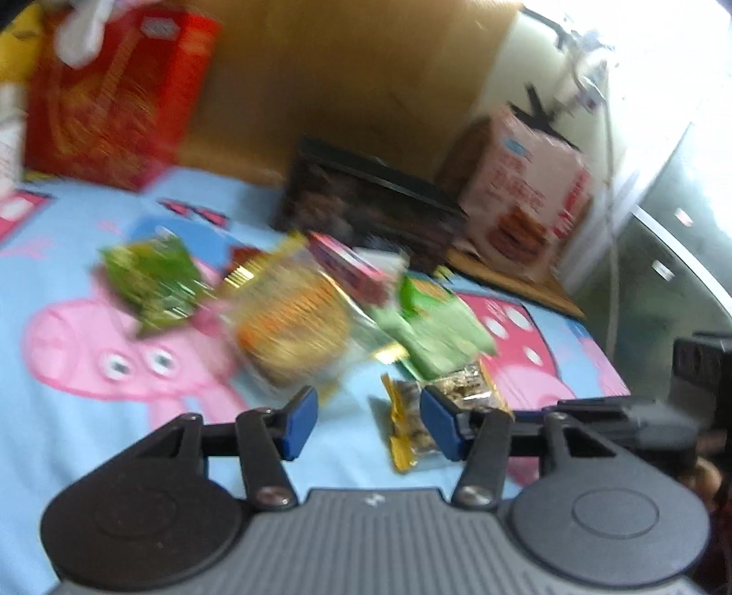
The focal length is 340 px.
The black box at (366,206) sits 329 mm from the camera.
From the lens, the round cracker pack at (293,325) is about 189 mm away.
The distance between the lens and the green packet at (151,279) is 192 mm.
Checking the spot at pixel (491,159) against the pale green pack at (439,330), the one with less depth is the pale green pack at (439,330).
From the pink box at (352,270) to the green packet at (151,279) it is 146 mm.
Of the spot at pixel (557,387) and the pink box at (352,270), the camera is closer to the pink box at (352,270).
